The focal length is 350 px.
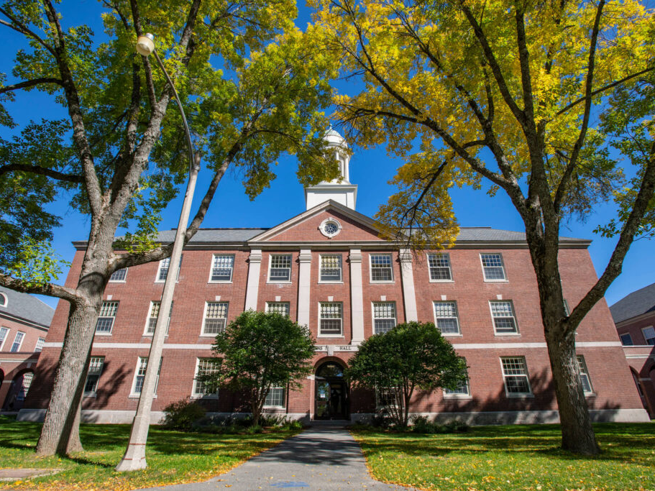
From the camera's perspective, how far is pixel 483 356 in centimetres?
1938

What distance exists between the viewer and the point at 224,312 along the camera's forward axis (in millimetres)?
21016

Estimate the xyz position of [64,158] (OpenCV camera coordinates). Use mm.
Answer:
(-8252, -2727, 10961)

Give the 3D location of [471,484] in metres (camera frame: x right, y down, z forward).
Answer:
(2.23, 3.70, 5.34)

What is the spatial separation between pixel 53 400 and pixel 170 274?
13.1 ft

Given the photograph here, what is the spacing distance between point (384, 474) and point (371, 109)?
10153mm

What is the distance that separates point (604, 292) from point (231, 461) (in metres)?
8.73

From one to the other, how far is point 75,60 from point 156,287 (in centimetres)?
1483

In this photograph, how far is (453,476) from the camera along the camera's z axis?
5860mm

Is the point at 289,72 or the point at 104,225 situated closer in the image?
the point at 104,225

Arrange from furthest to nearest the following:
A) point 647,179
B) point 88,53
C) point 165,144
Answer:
1. point 165,144
2. point 88,53
3. point 647,179

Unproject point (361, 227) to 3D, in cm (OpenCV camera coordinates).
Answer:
(224, -117, 2278)

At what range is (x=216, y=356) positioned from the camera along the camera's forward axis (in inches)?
733

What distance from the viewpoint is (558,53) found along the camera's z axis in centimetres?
1012

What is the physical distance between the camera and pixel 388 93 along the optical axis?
11.6m

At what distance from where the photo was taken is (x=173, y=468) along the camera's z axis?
20.6 feet

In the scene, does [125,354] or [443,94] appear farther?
[125,354]

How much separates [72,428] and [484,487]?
873 cm

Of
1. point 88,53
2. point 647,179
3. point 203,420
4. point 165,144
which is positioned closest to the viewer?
point 647,179

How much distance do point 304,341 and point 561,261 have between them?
1730cm

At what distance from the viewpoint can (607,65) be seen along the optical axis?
971 cm

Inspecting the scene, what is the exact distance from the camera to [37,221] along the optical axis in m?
13.7

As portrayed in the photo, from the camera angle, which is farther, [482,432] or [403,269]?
[403,269]
